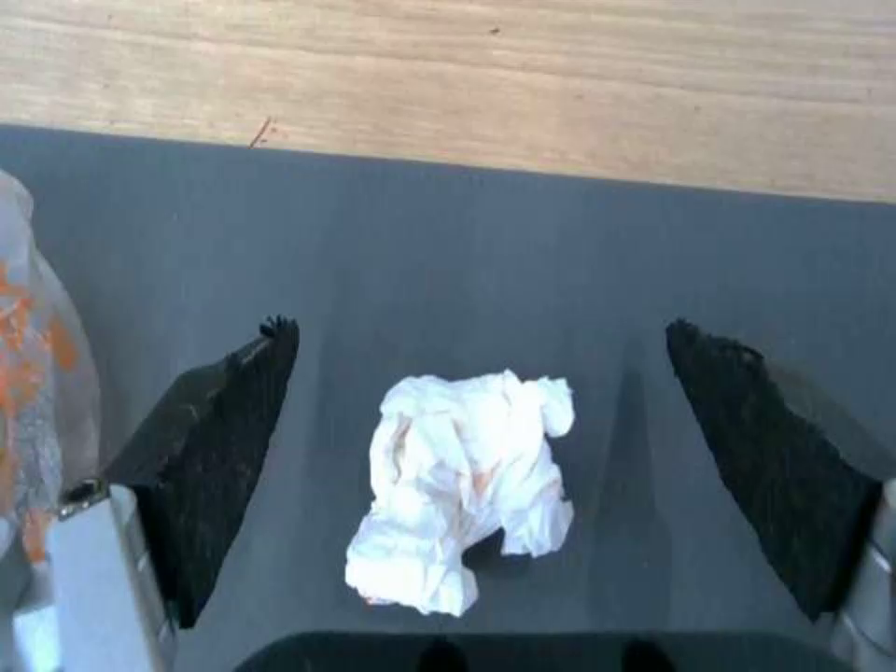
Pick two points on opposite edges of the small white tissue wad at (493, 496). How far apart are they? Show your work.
True size ≈ 4.7 cm
Opposite edges: (369, 479), (572, 507)
Apparent size = √((572 - 369)² + (507 - 479)²) = 205 px
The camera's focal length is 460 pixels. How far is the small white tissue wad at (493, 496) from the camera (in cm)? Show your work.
Depth = focal length × true size / apparent size = 460 × 4.7 / 205 = 10.5 cm
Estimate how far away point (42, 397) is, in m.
0.103
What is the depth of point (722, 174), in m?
0.160
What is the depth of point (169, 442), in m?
0.075
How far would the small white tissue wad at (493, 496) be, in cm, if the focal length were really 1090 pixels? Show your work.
Depth = focal length × true size / apparent size = 1090 × 4.7 / 205 = 25.0 cm
